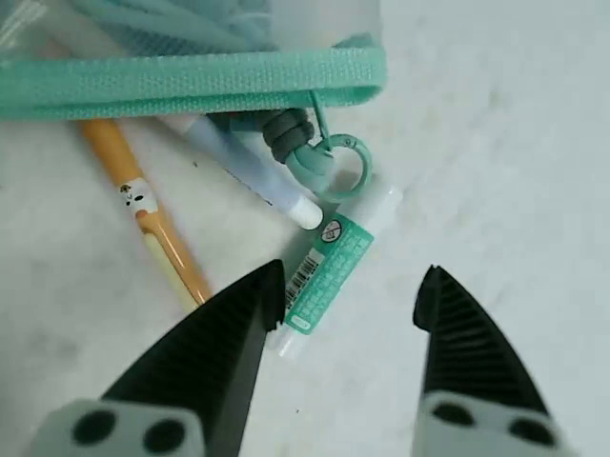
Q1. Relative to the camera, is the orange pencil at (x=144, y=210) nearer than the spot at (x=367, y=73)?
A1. No.

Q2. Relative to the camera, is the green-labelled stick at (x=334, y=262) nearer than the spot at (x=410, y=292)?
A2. Yes.

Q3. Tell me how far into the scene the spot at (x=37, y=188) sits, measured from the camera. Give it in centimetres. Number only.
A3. 15.1

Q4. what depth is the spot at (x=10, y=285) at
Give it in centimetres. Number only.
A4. 15.3

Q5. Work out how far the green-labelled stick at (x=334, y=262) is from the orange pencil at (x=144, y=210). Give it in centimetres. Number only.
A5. 7.2

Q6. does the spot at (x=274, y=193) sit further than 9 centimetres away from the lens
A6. Yes.

